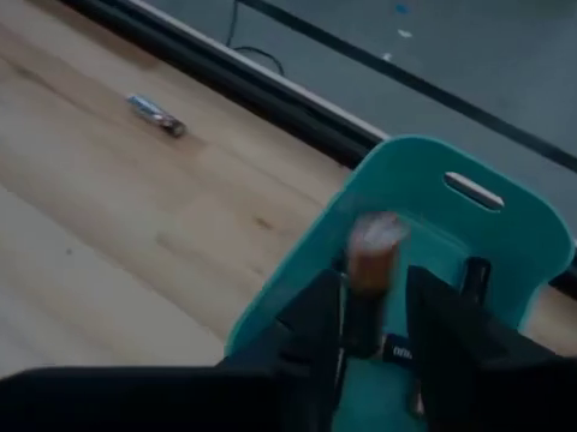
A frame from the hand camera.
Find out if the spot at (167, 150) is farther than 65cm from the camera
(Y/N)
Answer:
N
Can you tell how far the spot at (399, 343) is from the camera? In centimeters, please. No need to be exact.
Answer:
Looks like 19cm.
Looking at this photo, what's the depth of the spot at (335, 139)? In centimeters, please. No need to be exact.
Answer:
It's roughly 24cm from the lens.
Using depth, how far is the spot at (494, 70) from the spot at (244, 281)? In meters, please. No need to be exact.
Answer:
Just about 1.16m.
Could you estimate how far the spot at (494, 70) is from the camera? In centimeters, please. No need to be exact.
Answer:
Close to 108cm.
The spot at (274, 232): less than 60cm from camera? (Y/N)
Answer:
Y
